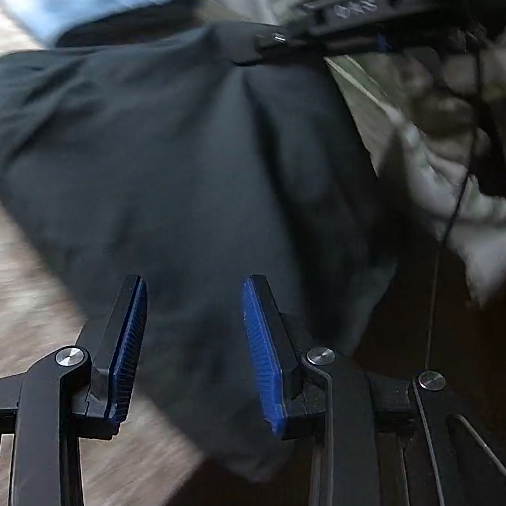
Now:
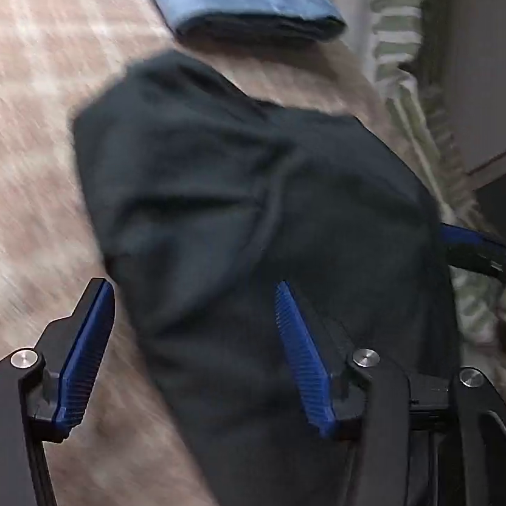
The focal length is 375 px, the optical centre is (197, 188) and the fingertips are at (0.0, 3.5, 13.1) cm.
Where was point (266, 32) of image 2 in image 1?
[133, 25]
